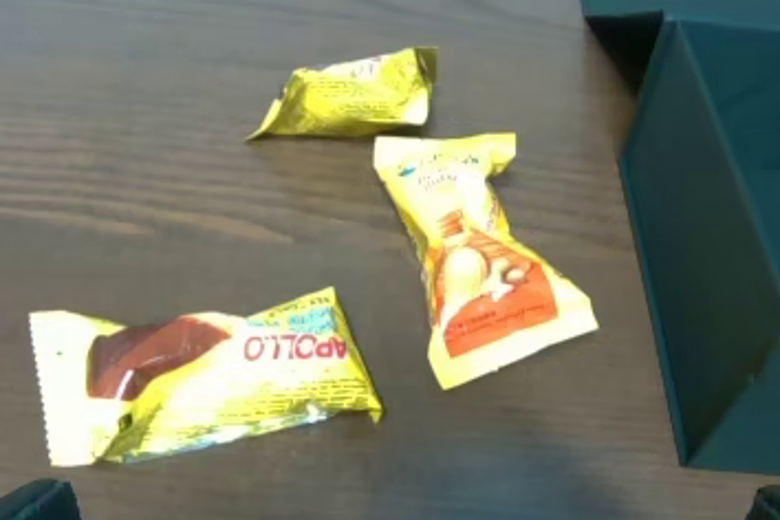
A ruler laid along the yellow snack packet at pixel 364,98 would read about 8.6 centimeters.
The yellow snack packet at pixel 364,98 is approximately 3.7 centimeters in width.
